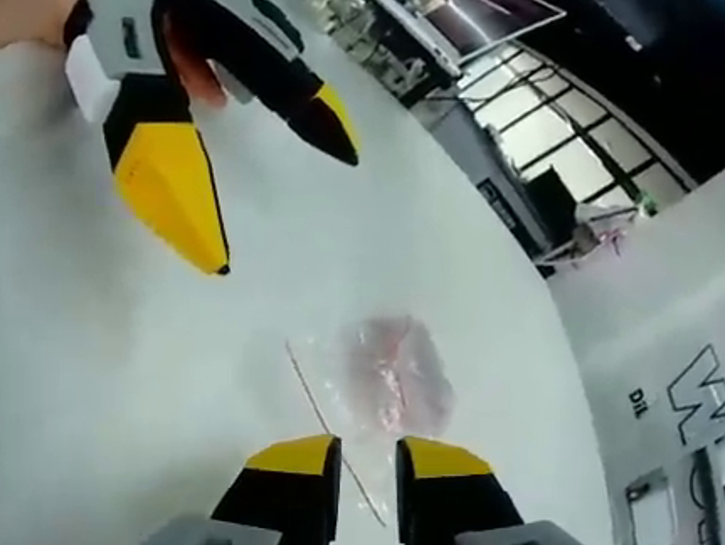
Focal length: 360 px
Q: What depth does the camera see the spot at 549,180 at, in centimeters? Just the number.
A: 357.5
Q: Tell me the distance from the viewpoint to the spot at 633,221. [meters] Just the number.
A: 2.246
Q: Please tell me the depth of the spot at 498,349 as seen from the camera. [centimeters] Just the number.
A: 40.2
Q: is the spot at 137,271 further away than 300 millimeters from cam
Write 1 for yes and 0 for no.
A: 0
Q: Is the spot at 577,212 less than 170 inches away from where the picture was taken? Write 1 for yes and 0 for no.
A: 1
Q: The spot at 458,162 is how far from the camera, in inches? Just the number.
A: 97.3
